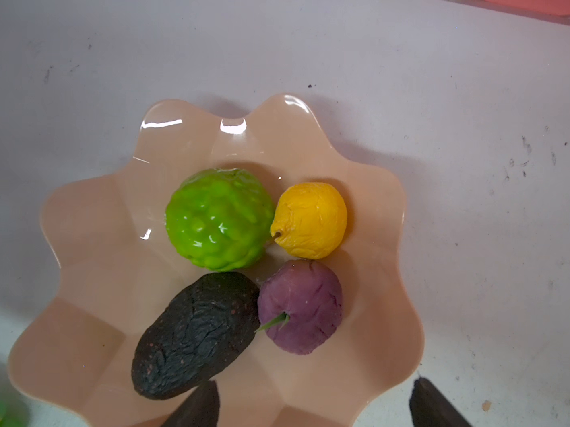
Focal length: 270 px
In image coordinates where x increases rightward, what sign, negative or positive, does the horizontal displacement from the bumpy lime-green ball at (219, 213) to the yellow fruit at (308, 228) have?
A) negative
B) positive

B

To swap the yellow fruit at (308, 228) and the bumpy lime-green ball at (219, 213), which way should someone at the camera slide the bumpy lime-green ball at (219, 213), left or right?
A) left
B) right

B

